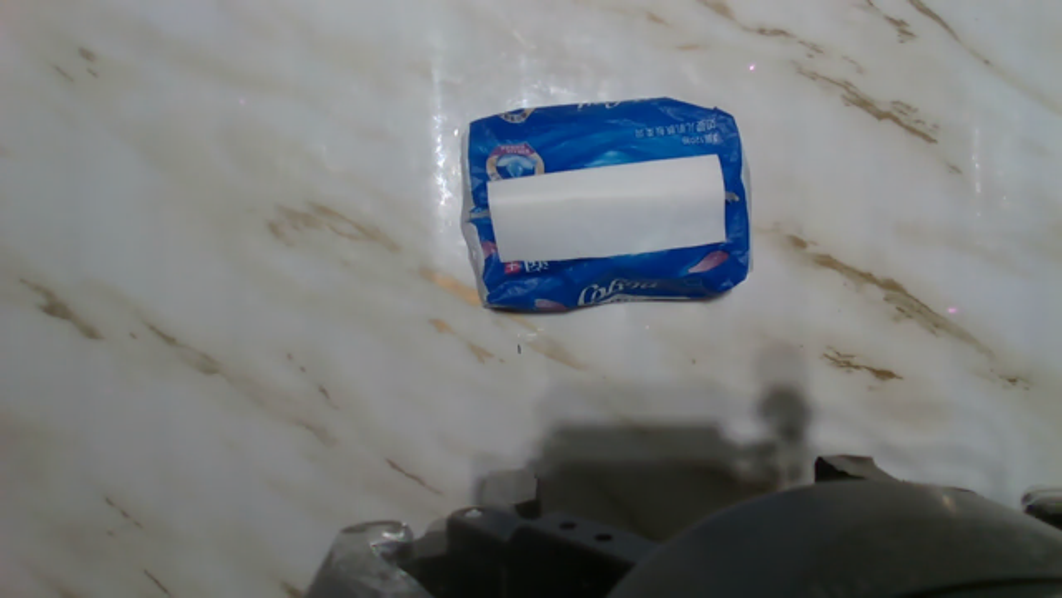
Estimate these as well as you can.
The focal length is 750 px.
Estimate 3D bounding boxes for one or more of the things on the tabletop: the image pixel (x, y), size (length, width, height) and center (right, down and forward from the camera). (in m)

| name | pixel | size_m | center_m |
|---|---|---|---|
| blue tissue packet | [551, 138] | [0.143, 0.106, 0.045] | [0.038, -0.050, 0.402] |

